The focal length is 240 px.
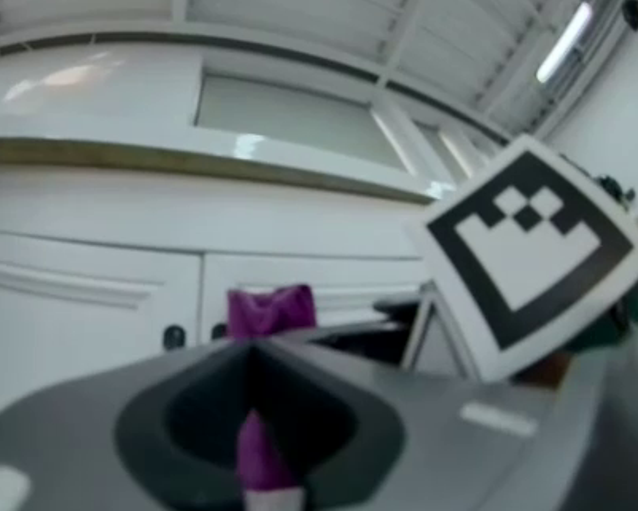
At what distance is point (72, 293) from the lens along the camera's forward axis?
0.414 feet

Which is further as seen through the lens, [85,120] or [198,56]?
[198,56]

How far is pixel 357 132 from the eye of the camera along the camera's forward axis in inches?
71.42

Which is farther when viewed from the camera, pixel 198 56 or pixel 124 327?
pixel 198 56

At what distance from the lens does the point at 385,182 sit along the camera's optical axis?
0.330 meters

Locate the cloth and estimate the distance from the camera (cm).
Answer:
(272,311), 15.3 cm

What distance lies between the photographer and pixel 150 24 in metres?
0.979

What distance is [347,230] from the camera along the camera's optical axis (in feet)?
0.929

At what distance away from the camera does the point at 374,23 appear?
1.648m

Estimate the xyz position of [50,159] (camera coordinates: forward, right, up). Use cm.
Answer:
(13.5, -27.5, 9.4)

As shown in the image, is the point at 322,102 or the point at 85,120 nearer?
the point at 85,120

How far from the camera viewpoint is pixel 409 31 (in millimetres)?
1645

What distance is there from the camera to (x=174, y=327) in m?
0.157

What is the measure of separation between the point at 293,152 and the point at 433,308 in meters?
0.243

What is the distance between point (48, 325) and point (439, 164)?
2.106 m

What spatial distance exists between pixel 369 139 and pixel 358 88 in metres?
0.632

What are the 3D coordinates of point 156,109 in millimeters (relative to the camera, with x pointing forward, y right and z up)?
(855, -768, 724)

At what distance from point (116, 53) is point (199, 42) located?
68.0 centimetres
